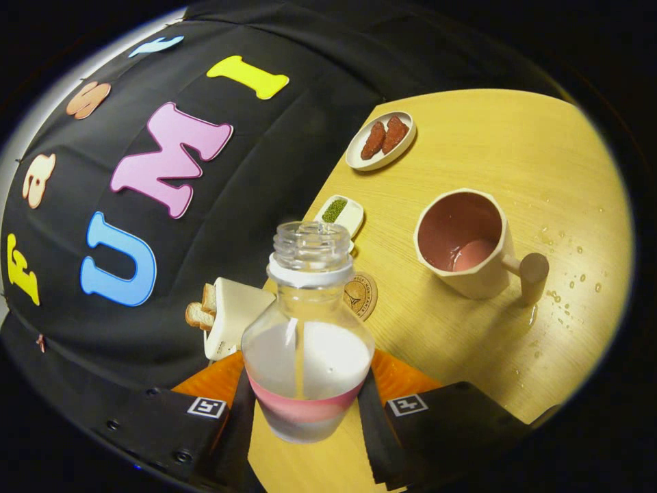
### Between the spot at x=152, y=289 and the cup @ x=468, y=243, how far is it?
Approximately 79.4 cm.

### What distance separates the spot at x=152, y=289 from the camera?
Approximately 53.6 cm.

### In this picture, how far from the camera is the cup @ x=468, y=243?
Approximately 22.8 cm.

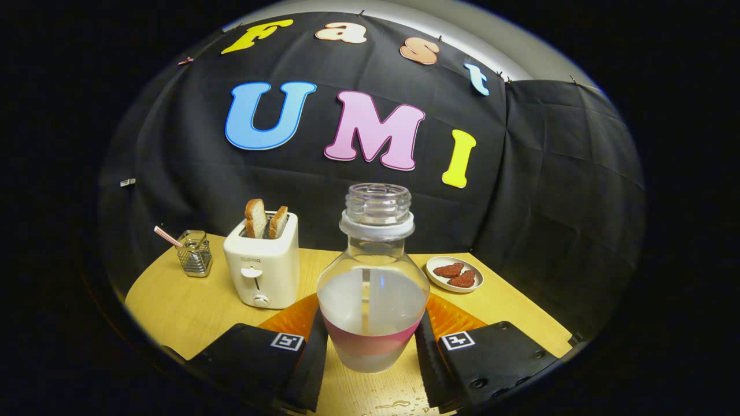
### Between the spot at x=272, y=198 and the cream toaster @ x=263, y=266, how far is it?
Approximately 38.9 cm.

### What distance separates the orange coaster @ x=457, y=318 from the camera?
Approximately 8.9 cm.

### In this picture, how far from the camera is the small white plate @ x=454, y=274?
Approximately 52.2 cm.

